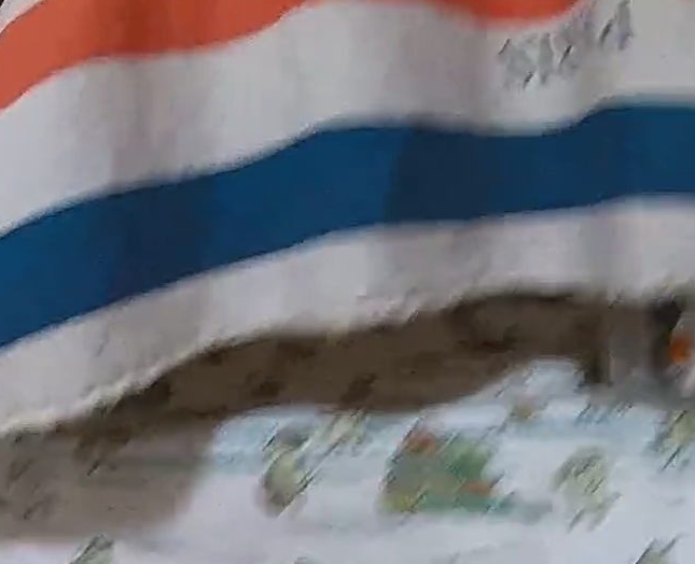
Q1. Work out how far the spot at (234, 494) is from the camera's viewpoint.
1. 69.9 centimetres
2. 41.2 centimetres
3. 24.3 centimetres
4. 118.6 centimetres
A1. 2

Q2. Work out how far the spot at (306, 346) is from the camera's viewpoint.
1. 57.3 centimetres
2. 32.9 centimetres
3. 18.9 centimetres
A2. 1

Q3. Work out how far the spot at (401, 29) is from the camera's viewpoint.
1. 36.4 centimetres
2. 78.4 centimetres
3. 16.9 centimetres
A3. 1

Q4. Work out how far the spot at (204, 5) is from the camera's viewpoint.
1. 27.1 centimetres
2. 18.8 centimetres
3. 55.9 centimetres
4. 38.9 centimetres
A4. 4

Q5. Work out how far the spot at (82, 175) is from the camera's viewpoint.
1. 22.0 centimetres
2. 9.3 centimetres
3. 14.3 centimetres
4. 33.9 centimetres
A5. 4

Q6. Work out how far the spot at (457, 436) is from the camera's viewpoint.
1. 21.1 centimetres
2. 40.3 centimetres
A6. 2

